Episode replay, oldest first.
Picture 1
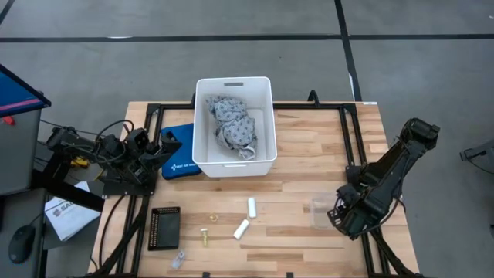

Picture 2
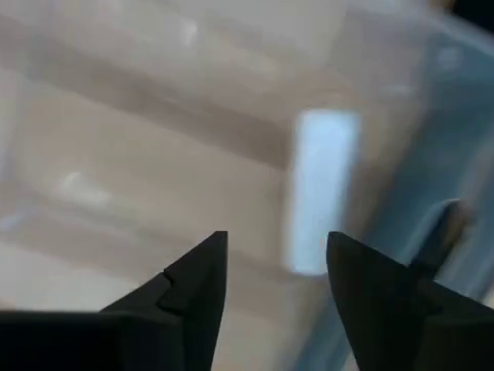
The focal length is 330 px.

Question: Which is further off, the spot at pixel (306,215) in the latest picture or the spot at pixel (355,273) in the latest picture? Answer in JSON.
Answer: {"answer": "spot at pixel (306,215) in the latest picture"}

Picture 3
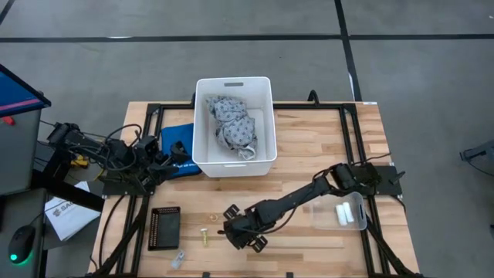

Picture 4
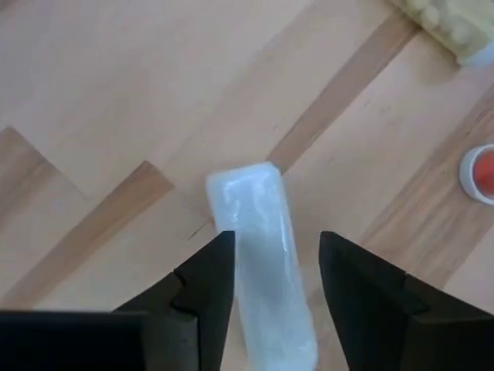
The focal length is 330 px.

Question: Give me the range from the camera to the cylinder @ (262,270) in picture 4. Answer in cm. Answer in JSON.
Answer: {"answer_cm": 13.1}

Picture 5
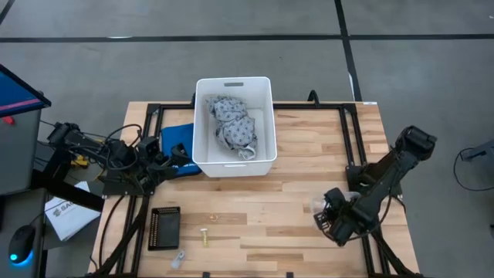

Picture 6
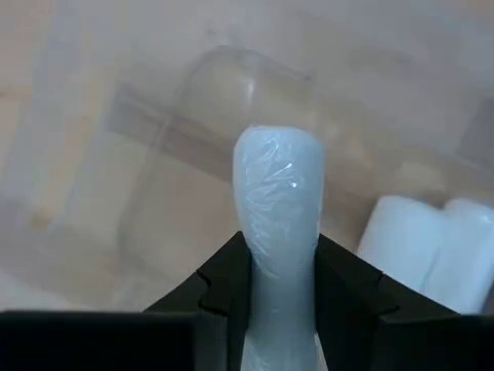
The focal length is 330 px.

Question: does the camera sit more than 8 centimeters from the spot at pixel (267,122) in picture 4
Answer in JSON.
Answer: {"answer": true}

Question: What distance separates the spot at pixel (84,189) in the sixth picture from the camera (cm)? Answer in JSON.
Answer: {"answer_cm": 16.2}

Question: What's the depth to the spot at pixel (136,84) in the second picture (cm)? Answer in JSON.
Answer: {"answer_cm": 15.7}

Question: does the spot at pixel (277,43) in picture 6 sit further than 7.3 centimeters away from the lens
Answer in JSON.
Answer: {"answer": true}

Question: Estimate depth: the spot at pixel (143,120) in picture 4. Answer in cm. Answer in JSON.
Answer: {"answer_cm": 13.3}

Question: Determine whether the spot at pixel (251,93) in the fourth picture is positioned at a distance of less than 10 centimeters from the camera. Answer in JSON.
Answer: {"answer": false}

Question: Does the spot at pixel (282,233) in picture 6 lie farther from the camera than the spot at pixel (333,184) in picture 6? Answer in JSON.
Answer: {"answer": false}

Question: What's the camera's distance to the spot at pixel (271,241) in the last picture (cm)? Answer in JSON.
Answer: {"answer_cm": 8.8}

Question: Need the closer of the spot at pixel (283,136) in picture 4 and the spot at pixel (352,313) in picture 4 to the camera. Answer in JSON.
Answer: {"answer": "spot at pixel (352,313) in picture 4"}

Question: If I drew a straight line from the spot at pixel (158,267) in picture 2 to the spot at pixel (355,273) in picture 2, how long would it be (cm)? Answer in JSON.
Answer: {"answer_cm": 13.2}

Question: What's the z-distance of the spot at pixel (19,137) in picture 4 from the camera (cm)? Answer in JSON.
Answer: {"answer_cm": 12.5}

